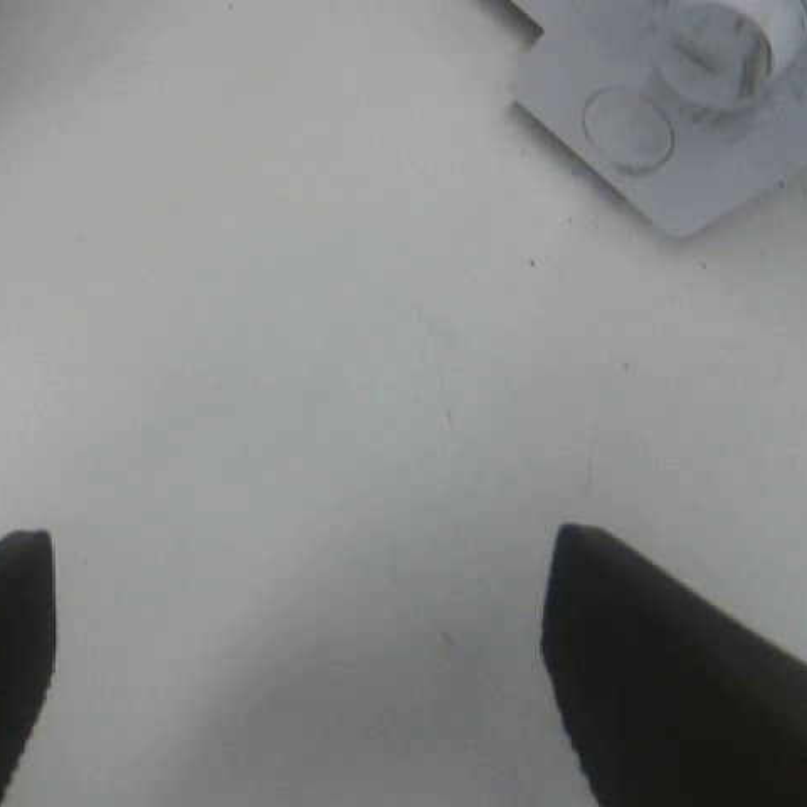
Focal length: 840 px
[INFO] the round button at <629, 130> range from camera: 0.31 metres
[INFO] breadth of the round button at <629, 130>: 0.04 metres
